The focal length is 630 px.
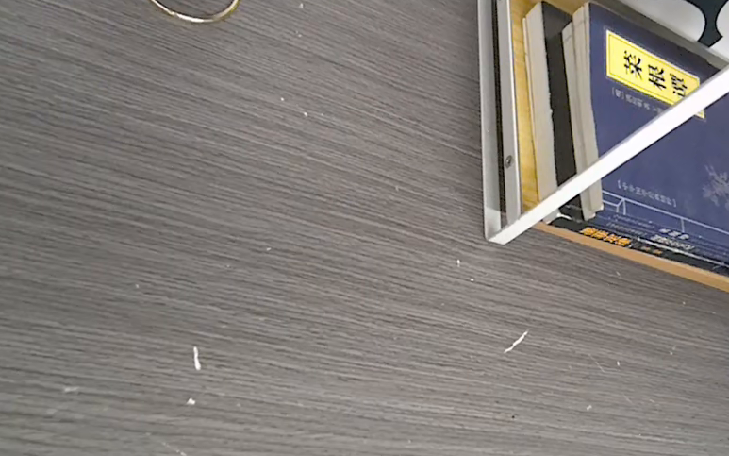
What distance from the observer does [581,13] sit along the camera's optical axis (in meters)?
0.393

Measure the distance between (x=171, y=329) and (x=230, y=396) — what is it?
39mm

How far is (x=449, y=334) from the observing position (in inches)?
13.93

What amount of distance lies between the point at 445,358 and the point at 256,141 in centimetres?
15.1

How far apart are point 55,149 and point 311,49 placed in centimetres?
15.7

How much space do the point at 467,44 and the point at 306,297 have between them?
228mm

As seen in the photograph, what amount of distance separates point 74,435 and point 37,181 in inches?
4.11

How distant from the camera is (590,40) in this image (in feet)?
1.259

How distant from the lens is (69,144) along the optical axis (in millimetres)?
298

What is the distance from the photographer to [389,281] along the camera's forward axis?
34.9 cm

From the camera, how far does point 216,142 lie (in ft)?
1.093

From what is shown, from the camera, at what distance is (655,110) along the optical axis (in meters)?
0.398

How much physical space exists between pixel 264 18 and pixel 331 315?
0.559ft

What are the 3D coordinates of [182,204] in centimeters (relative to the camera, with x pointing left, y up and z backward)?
(8.7, 1.1, -31.3)

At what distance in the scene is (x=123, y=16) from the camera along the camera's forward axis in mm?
336

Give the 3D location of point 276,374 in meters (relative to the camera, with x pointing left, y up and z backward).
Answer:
(0.040, -0.065, -0.302)

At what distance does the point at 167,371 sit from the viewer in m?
0.280

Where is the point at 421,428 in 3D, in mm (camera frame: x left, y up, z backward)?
(-31, -97, -324)
